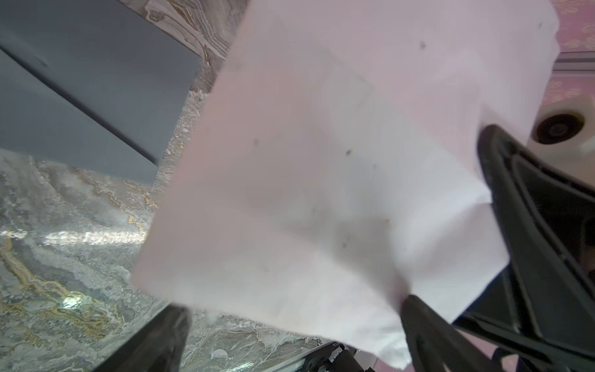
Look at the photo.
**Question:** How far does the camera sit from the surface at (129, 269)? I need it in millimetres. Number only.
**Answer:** 203

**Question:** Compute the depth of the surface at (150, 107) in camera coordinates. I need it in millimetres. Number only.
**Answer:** 171

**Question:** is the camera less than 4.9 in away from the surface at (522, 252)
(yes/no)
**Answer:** Yes.

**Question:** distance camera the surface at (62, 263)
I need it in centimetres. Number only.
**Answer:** 17.3

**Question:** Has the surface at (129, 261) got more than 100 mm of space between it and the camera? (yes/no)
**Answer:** Yes.

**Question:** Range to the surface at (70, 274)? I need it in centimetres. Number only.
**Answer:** 17.9

